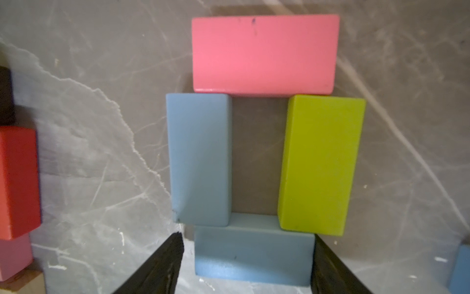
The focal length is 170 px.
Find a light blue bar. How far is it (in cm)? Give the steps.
Position in the image: (254, 254)
Endpoints: (194, 242), (312, 253)
Size in the image = sqrt((312 - 194)**2 + (253 - 242)**2) = 119 px
Real size ~ 6.0 cm
Distance from the camera = focal length * real size / size in the image = 170 * 6.0 / 119 = 8.6 cm
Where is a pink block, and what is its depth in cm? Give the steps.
Position in the image: (264, 54)
Endpoints: (192, 57), (336, 55)
Size in the image = sqrt((336 - 192)**2 + (57 - 55)**2) = 144 px
Real size ~ 5.9 cm
Distance from the camera = focal length * real size / size in the image = 170 * 5.9 / 144 = 7.0 cm
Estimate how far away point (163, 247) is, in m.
0.081
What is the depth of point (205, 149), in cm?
7.9
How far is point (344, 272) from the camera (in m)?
0.067
